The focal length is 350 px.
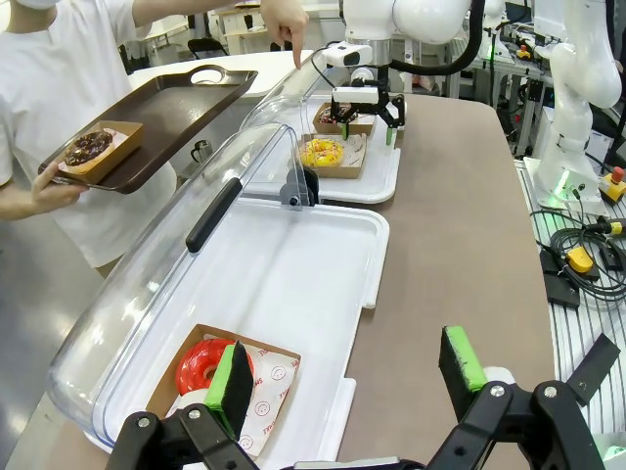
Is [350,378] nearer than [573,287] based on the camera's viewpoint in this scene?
Yes

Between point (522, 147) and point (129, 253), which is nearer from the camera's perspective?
point (129, 253)

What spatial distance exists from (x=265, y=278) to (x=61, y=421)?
1425 mm

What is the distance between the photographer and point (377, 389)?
1.230 ft

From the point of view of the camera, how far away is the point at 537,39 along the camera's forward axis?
6.092 feet

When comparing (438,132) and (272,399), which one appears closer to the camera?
(272,399)

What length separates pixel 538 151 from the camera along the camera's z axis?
6.426 feet

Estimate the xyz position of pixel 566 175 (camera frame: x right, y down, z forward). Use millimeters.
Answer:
(652, -162, 730)

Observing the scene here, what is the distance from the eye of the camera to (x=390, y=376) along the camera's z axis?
0.38 m

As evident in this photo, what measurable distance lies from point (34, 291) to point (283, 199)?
2.06m

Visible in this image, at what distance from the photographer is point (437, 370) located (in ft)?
1.25

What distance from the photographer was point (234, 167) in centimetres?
36.8

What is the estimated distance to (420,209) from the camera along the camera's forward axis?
0.59m

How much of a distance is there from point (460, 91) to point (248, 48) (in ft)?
8.73

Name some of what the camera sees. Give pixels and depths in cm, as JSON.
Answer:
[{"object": "red donut", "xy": [200, 364], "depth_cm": 37.0}]

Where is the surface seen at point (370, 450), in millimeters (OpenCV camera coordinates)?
(62, 222, 323)

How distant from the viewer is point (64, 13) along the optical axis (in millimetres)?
434

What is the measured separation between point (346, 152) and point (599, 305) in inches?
24.91
